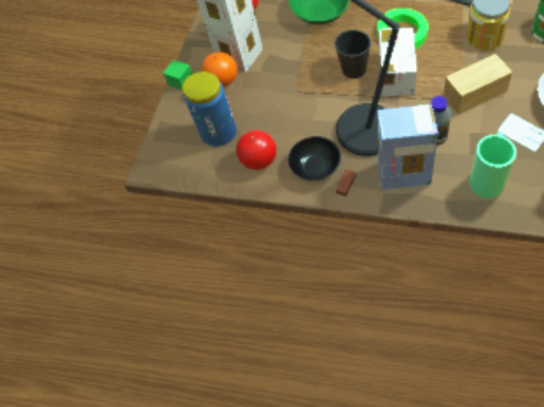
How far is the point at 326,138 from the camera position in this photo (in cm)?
119.1

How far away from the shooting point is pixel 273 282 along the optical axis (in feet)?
5.737

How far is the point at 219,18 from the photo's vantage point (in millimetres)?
1228

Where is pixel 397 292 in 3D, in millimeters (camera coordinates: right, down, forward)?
(350, 249, 1671)

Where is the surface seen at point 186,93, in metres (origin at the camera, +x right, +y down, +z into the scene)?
(-0.153, -0.202, 1.139)

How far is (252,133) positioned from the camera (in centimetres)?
117.5

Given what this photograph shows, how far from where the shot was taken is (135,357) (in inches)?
67.30

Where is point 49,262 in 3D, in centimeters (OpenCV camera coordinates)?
(-63.1, 16.9, 189.4)

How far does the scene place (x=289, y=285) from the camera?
173.6cm

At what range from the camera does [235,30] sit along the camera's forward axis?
1241 mm

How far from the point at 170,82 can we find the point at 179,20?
3.551 feet

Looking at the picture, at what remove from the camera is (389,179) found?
3.659ft

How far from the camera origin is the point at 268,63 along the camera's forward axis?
1350mm
